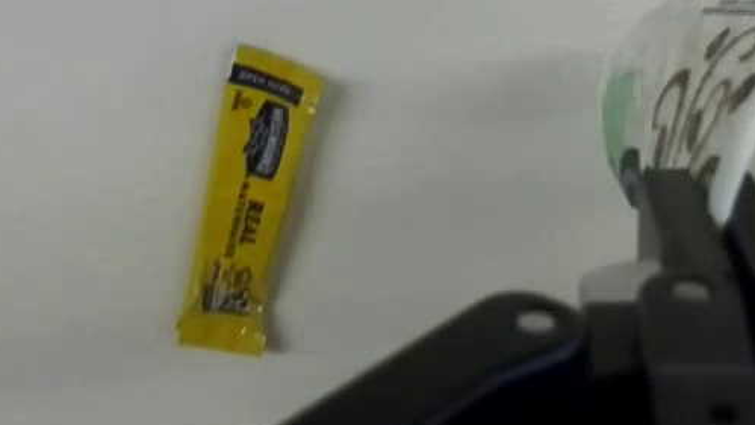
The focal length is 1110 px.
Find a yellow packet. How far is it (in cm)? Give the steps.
Pixel: (247, 203)
Endpoints: (205, 193), (292, 213)
Apparent span = sqrt((292 - 205)^2 + (213 - 193)^2) = 89 px
True span: about 2.7 cm
Distance from the camera = focal length * true span / apparent span = 1110 * 2.7 / 89 = 33.7 cm
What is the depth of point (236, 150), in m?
0.33
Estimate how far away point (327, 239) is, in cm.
35.3
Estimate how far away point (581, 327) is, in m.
0.12
